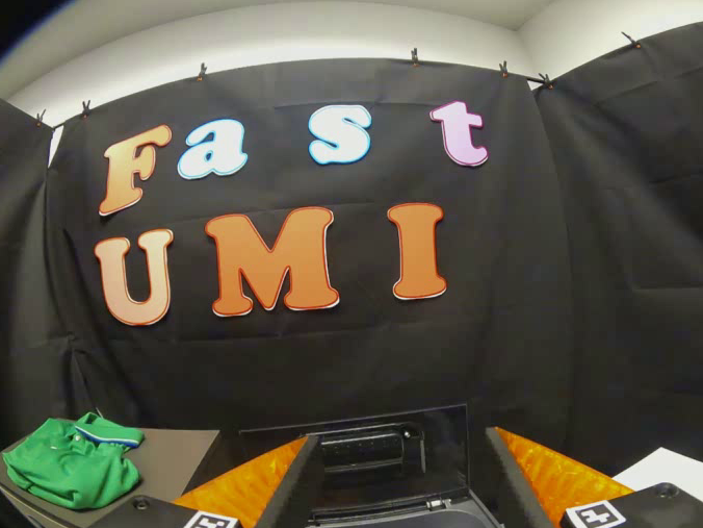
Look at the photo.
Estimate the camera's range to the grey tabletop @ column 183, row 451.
Approximately 37.5 cm.
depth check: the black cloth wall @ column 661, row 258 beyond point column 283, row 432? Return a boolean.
True
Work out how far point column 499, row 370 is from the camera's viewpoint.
Estimated at 100.7 cm.
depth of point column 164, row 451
36.7 cm, roughly.
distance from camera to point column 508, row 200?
The depth is 106.7 cm.
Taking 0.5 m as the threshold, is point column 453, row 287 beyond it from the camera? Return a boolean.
True
